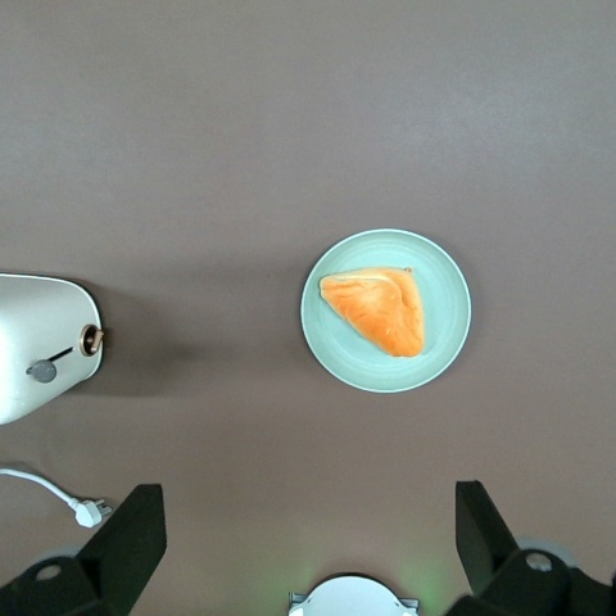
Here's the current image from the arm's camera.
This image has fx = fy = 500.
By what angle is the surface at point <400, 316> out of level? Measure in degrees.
32
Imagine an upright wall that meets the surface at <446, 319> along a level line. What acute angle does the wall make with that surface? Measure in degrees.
83
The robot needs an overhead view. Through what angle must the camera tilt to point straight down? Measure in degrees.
16
